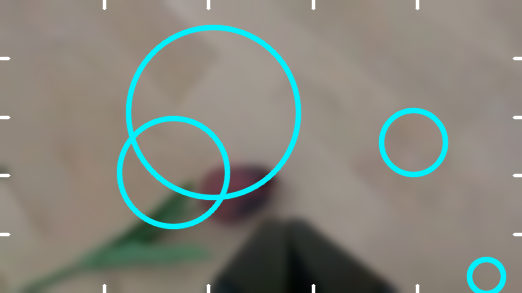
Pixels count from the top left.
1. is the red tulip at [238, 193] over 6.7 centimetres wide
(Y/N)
N
